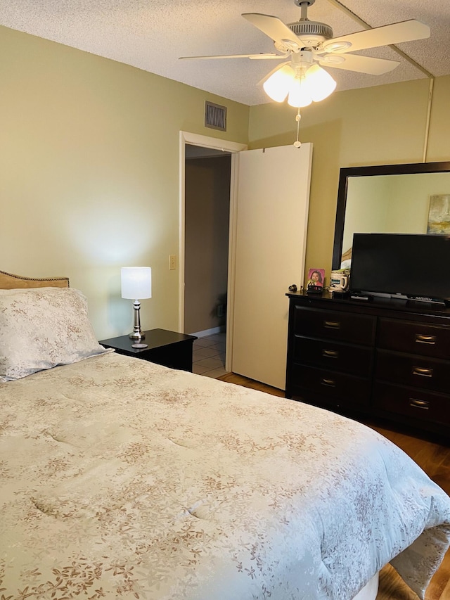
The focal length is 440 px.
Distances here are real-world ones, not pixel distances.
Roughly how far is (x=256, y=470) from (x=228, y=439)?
0.68 ft

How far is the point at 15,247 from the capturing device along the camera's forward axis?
2600 millimetres

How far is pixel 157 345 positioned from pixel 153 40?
1879mm

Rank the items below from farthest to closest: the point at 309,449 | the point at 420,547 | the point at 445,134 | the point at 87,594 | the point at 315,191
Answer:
the point at 315,191 > the point at 445,134 > the point at 420,547 > the point at 309,449 > the point at 87,594

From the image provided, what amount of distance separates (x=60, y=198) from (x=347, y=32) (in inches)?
76.7

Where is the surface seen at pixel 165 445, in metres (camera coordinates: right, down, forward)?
(-0.20, 0.48, 1.47)

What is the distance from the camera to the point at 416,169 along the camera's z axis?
321 cm

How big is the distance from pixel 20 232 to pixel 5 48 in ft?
3.32

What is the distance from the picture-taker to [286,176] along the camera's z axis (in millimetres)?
3721

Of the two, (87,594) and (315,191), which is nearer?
(87,594)

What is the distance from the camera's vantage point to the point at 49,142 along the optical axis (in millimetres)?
2703

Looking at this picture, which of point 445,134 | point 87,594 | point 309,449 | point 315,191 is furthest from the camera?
point 315,191

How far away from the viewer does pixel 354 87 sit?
3453 millimetres

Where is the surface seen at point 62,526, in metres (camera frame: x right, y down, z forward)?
(-0.39, 0.55, 1.07)

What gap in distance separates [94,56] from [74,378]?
6.88ft

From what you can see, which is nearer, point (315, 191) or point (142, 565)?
point (142, 565)

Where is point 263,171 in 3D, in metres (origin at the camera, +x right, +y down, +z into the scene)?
(0.34, -1.12, 3.88)

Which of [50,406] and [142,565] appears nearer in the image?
[142,565]

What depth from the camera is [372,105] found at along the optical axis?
3434 mm

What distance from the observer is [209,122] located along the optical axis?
3.75 metres

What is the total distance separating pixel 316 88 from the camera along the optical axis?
2.03m

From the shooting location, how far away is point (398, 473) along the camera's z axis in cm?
162

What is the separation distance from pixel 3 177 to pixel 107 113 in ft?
2.86
